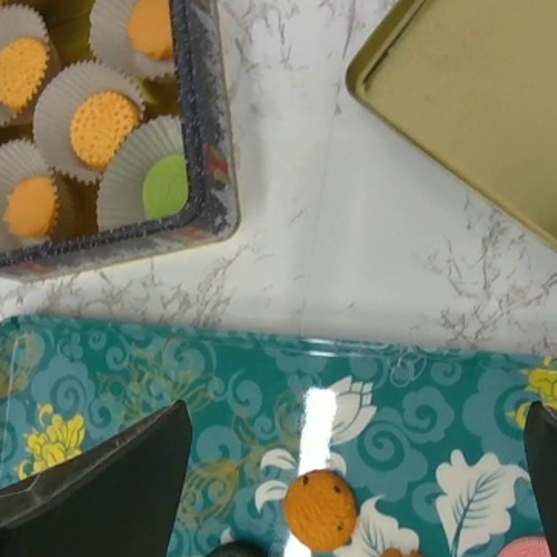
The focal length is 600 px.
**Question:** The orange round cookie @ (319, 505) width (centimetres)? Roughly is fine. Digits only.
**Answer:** 4

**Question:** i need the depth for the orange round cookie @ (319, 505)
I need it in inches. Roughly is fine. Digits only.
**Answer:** 13

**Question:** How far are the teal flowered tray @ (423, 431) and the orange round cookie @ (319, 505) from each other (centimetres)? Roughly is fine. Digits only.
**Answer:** 7

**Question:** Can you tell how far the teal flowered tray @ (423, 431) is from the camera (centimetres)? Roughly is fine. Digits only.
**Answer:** 32

